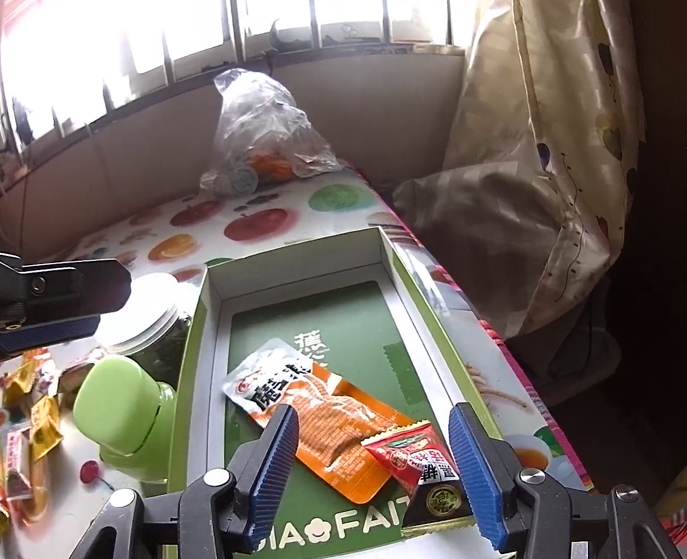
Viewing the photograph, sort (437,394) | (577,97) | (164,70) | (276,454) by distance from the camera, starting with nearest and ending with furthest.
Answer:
1. (276,454)
2. (437,394)
3. (577,97)
4. (164,70)

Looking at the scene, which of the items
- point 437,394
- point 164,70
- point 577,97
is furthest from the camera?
point 164,70

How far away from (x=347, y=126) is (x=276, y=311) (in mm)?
491

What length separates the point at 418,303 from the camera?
0.203 meters

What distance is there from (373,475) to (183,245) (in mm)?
370

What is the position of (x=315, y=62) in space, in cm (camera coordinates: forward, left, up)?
(54.5, 6.1, 41.4)

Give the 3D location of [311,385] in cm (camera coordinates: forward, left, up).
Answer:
(18.8, 1.9, -6.1)

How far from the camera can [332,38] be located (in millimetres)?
558

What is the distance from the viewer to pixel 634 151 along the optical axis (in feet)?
1.179

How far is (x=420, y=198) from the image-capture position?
628 millimetres

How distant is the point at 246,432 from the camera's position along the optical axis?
0.572 feet

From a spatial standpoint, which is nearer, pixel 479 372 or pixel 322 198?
pixel 479 372

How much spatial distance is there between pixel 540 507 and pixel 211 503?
0.077m

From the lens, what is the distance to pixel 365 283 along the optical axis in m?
0.269

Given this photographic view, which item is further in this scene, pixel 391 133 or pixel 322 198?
pixel 391 133

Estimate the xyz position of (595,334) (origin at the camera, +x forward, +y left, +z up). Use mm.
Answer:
(509, -482, -90)

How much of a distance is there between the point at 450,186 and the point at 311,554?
579mm

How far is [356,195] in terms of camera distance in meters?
0.430

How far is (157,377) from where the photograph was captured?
194mm

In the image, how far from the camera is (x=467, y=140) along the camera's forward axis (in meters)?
0.601

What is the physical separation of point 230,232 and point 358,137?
0.361m

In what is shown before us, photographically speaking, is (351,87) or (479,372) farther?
(351,87)

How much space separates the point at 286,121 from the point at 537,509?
48.6cm
